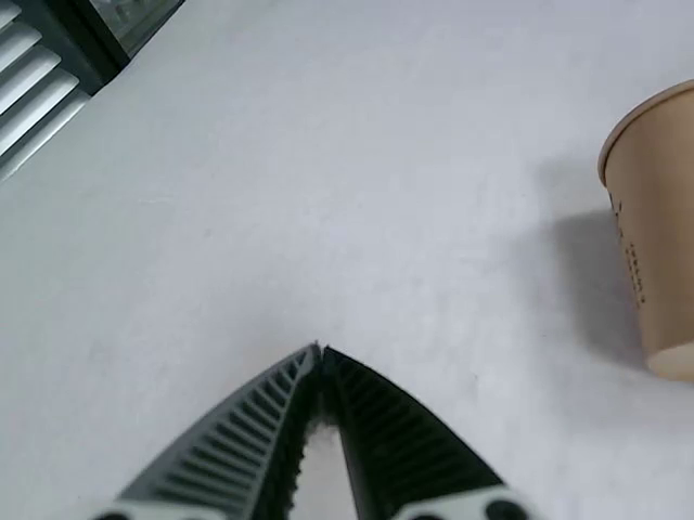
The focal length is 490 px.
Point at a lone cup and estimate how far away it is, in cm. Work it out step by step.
Pixel: (656, 228)
Endpoints: (645, 101), (645, 355)
Span in the image = 355 - 101 = 254 px
Real span ≈ 8.0 cm
Depth = focal length × real span / span in the image = 490 × 8.0 / 254 = 15.4 cm
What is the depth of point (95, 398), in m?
0.211
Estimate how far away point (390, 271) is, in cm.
20.8
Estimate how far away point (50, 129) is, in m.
0.323
